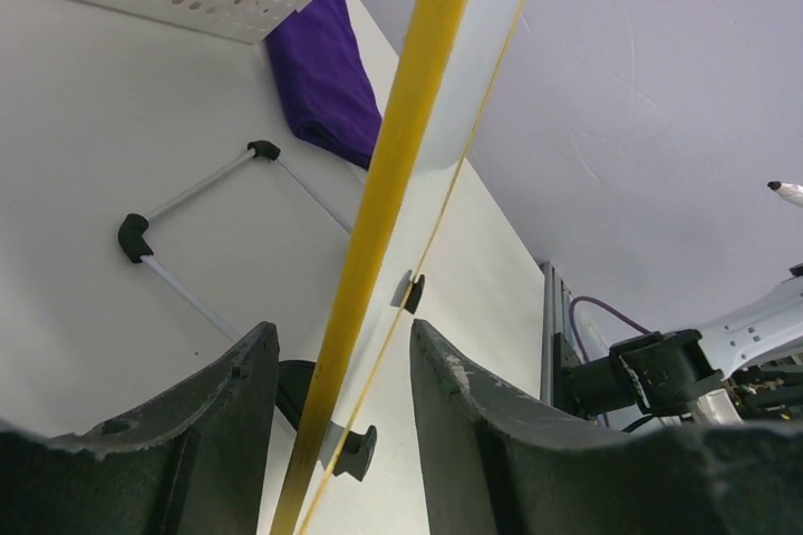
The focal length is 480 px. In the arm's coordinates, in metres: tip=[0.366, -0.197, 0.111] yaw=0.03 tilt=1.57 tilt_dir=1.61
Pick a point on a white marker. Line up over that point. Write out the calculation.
White marker: pixel (785, 190)
Going straight down, the gripper lands at: (176, 426)
Gap right in the image ~ 0.159 m
Gap up in the image ~ 0.085 m
Image right, in the arm's axes = (cos(yaw), sin(yaw)) = (cos(0.03), sin(0.03)) = (1.000, 0.030)
Image up, in the arm's axes = (-sin(yaw), cos(yaw)) = (-0.030, 1.000)
Move = gap right * image right + gap up * image up = 0.159 * (1.000, 0.030) + 0.085 * (-0.030, 1.000) = (0.156, 0.090) m
New position = tip + move = (0.366, -0.197) + (0.156, 0.090) = (0.522, -0.107) m
Length of the move = sqrt(0.156**2 + 0.090**2) = 0.180 m
Lined up to begin with (within 0.02 m)? 0.180 >= 0.02, so no
